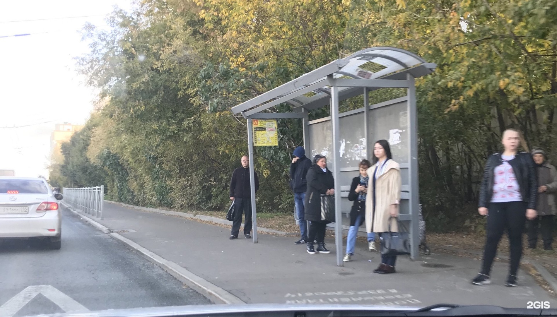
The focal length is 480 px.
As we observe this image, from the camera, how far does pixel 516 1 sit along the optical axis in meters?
6.10

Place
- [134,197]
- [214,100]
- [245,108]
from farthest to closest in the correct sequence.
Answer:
1. [134,197]
2. [214,100]
3. [245,108]

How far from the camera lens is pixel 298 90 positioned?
819 centimetres

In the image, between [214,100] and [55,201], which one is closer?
[55,201]

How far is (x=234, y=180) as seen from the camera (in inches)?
415

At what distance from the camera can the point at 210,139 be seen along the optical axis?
1700 centimetres

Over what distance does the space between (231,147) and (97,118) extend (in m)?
21.9

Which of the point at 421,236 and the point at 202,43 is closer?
the point at 421,236

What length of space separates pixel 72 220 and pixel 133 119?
5.13 meters

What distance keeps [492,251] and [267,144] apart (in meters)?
5.21

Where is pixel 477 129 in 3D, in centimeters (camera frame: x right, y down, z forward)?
(395, -58, 964)

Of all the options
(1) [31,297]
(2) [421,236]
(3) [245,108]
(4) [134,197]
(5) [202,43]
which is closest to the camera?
(1) [31,297]

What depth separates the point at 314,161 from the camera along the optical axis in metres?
8.14

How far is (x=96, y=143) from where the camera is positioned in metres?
37.0

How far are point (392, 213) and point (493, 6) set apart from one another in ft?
10.3

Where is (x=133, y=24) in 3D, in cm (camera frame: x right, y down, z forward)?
(-534, -492, 1784)

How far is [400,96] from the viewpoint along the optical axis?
367 inches

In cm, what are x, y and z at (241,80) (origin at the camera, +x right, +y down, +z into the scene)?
(-92, -192, 1198)

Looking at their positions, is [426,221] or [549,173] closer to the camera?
[549,173]

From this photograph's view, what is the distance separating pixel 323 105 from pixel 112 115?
12291mm

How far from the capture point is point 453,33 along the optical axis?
702 cm

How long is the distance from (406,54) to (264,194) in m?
10.5

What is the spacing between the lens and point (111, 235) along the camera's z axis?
12.8m
